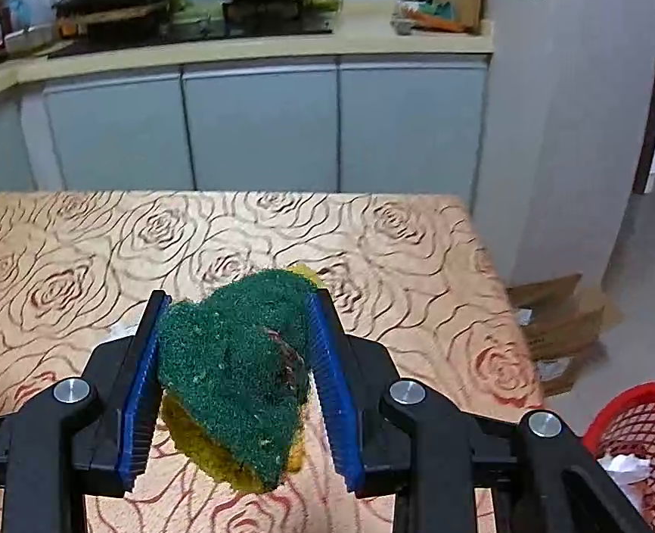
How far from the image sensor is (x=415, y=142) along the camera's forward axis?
1.122 metres

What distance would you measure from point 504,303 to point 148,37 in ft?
3.448

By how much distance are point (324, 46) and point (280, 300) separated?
97.5 centimetres

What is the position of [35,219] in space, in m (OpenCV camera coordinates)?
(-0.364, -0.049, 0.503)

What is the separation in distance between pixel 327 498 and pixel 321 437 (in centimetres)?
4.5

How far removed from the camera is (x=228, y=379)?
0.100m

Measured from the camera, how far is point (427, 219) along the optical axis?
520mm

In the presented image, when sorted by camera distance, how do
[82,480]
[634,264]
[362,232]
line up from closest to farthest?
[82,480] < [362,232] < [634,264]

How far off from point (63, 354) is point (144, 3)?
3.242ft

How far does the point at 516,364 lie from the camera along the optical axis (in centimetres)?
34.3

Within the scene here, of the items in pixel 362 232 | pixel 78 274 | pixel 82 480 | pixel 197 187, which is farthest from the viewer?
pixel 197 187

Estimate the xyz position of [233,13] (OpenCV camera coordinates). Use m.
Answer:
(-0.246, -0.703, 1.144)

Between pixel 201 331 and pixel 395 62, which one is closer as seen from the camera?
pixel 201 331

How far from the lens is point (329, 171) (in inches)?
44.87

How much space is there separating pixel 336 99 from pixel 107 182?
0.619 metres

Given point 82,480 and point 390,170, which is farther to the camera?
point 390,170

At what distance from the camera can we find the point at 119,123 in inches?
39.40

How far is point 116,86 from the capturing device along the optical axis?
0.947m

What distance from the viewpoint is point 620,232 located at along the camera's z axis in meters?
1.722

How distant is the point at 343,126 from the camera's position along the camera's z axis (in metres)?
1.076

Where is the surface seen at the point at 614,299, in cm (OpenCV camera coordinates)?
(100.2, 15.3, 139.5)

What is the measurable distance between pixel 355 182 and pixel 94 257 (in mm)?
813

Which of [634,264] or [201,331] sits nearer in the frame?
[201,331]
